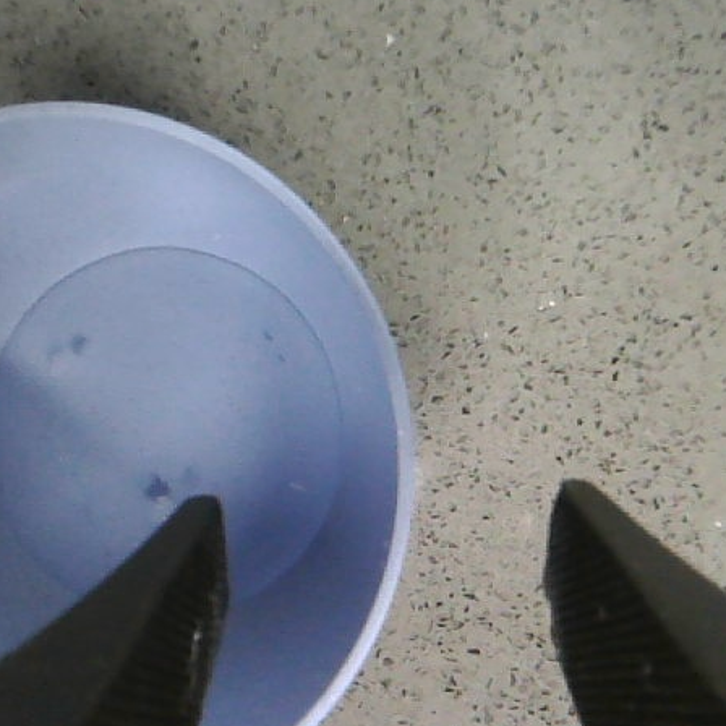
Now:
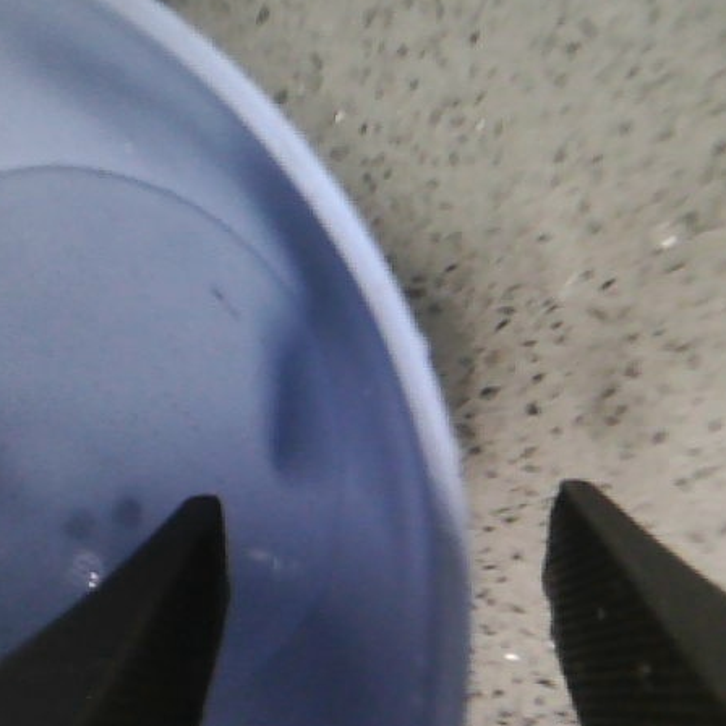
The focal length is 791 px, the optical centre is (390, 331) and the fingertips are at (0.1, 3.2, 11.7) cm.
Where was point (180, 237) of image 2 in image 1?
[240, 294]
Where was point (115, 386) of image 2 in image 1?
[192, 391]
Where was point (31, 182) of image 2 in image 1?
[144, 257]
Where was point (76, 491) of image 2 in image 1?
[158, 461]
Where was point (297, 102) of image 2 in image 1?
[319, 210]
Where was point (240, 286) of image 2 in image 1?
[277, 326]
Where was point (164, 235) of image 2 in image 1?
[229, 293]
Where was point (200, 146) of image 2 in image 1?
[266, 238]
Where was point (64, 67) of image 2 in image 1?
[178, 189]
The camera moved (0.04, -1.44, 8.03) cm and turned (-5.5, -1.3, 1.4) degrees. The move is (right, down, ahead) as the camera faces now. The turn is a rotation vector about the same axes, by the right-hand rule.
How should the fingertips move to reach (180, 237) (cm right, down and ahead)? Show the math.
Match in image 1: (240, 294)
Lens distortion: small
Corrected for the turn = (240, 294) rotated by (5.5, 1.3, -1.4) degrees = (255, 221)
Parallax in x = 255 − 180 = 75 px
Pixels from centre = 255 − 390 = -135 px
Depth = (focal length × move right − pixels from centre × move ahead) ÷ parallax = (791 × 0.04 − (-135) × 8.03) ÷ 75 = (31.64 − (-1084.05)) ÷ 75 = 1115.69 ÷ 75 = 14.9 cm
Right of the camera = (x − centre x) × depth ÷ focal length = (180 − 390) × 14.9 ÷ 791 = -4.0 cm
Down from the camera = (y − centre y) × depth ÷ focal length = (237 − 331) × 14.9 ÷ 791 = -1.8 cm
Offset = (right, down, depth) − fingertips = (-4.0, -1.8, 14.9) − (0.1, 3.2, 11.7) = (-4.1, -5.0, 3.2) cm
If I closed now, would that point be between the fingertips? no
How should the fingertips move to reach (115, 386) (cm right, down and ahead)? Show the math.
Match in image 1: (192, 391)
Lens distortion: small
Corrected for the turn = (192, 391) rotated by (5.5, 1.3, -1.4) degrees = (212, 319)
Parallax in x = 212 − 115 = 97 px
Pixels from centre = 212 − 390 = -178 px
Depth = (focal length × move right − pixels from centre × move ahead) ÷ parallax = (791 × 0.04 − (-178) × 8.03) ÷ 97 = (31.64 − (-1429.34)) ÷ 97 = 1460.98 ÷ 97 = 15.1 cm
Right of the camera = (x − centre x) × depth ÷ focal length = (115 − 390) × 15.1 ÷ 791 = -5.2 cm
Down from the camera = (y − centre y) × depth ÷ focal length = (386 − 331) × 15.1 ÷ 791 = 1.0 cm
Offset = (right, down, depth) − fingertips = (-5.2, 1.0, 15.1) − (0.1, 3.2, 11.7) = (-5.3, -2.2, 3.4) cm
If I closed now, would that point be between the fingertips? no
